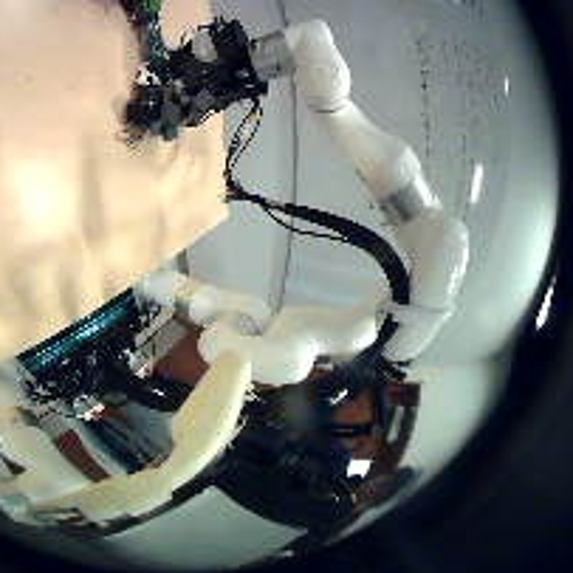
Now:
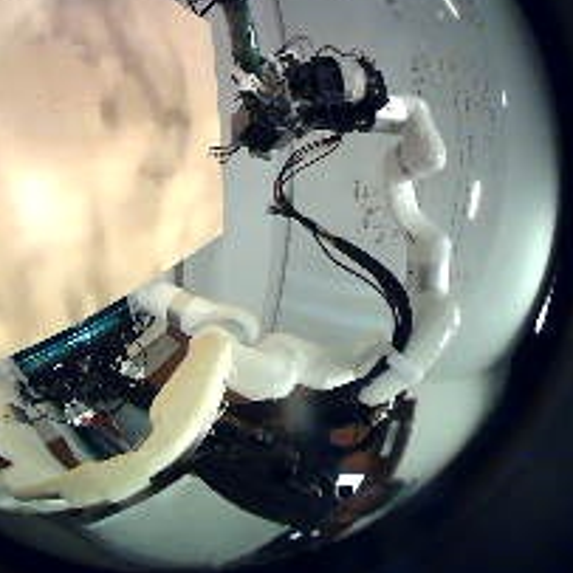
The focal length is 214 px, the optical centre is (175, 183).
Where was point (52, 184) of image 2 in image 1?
[47, 176]
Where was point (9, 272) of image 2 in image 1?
[9, 270]
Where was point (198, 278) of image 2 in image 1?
[202, 263]
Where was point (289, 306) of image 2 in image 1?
[293, 291]
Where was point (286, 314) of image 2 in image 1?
[291, 296]
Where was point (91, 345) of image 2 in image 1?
[98, 339]
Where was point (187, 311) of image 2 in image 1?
[195, 300]
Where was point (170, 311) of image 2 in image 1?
[177, 300]
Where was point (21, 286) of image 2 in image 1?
[21, 284]
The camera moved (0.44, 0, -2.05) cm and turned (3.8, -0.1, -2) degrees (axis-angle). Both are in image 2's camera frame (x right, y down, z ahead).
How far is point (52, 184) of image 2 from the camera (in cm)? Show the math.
In image 1: (47, 176)
Lens distortion: too large to triangulate
Depth by eye ≈ 32.9 cm
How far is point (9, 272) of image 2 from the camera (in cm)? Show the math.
In image 1: (9, 270)
Lens distortion: too large to triangulate
Depth by eye ≈ 27.4 cm
